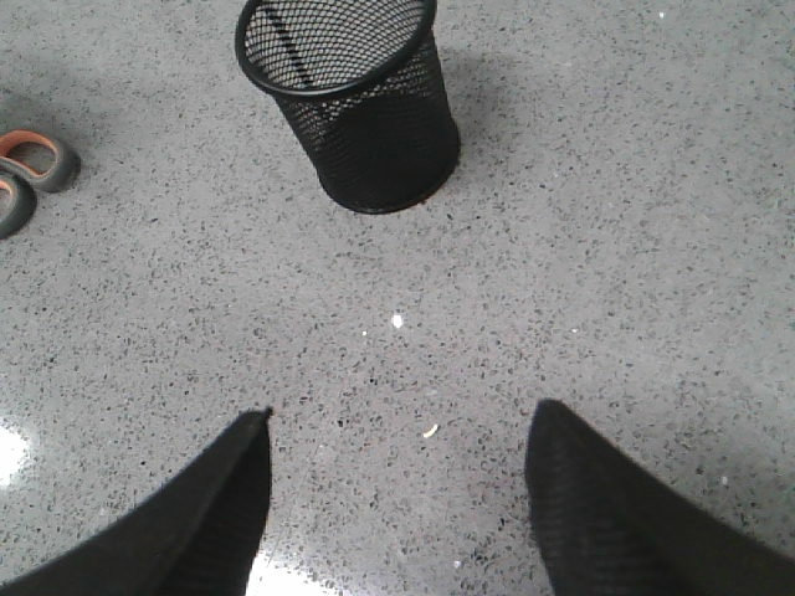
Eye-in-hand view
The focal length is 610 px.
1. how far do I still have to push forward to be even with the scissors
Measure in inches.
To be level with the scissors, the gripper must still advance 11.5 in.
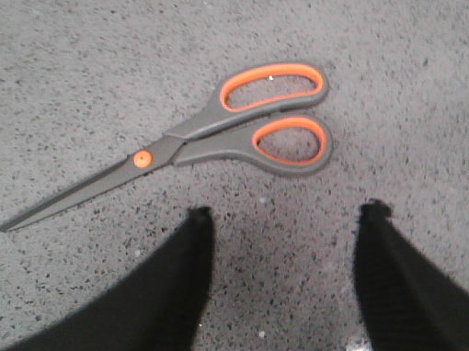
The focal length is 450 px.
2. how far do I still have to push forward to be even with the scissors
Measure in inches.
To be level with the scissors, the gripper must still advance 6.0 in.
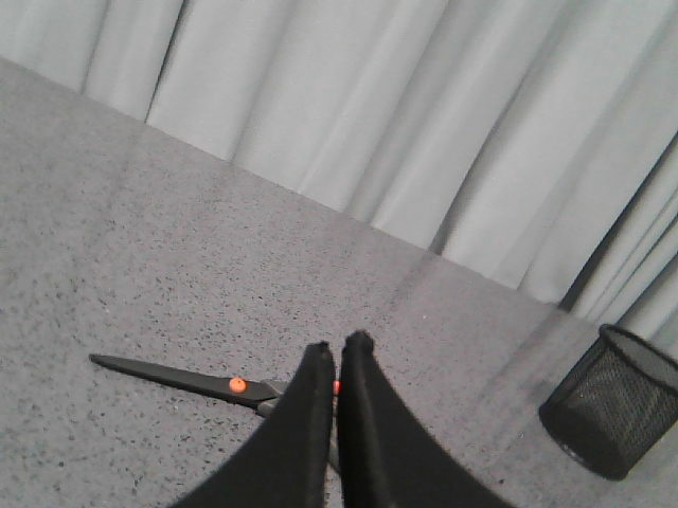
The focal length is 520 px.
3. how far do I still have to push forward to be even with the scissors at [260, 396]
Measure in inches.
To be level with the scissors at [260, 396], the gripper must still advance 6.2 in.
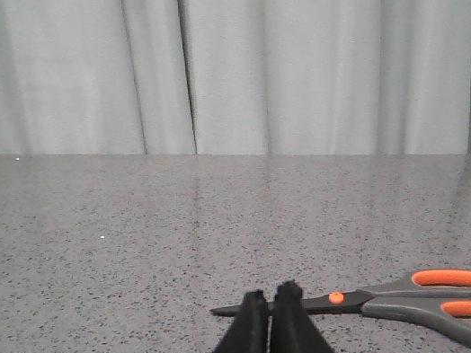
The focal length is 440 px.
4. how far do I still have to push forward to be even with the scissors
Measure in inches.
To be level with the scissors, the gripper must still advance 5.7 in.
